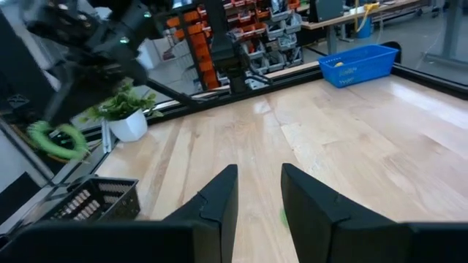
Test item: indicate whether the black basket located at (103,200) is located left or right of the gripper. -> My answer: left.
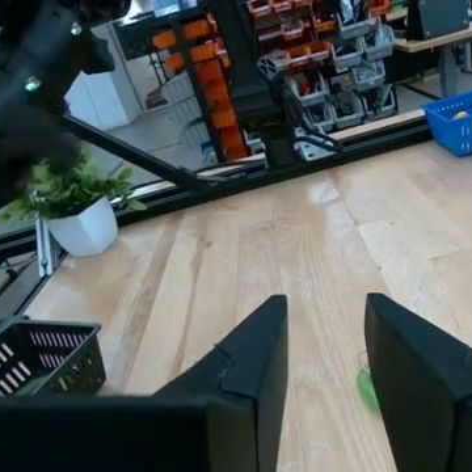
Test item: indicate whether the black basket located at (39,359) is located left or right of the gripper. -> My answer: left.
